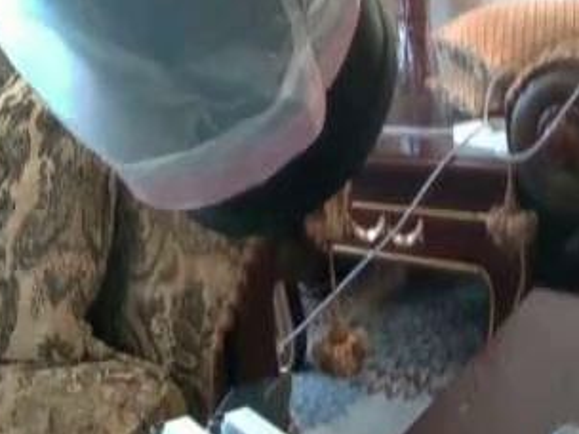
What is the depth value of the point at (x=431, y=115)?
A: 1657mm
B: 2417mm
A: 1657mm
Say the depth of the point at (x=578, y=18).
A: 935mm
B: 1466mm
B: 1466mm
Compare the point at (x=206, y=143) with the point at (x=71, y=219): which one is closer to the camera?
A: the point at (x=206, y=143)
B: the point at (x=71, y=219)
A: the point at (x=206, y=143)
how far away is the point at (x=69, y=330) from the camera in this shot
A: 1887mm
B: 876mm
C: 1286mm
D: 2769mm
B: 876mm
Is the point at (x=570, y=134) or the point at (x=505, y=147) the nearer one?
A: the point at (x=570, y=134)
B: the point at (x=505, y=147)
A: the point at (x=570, y=134)
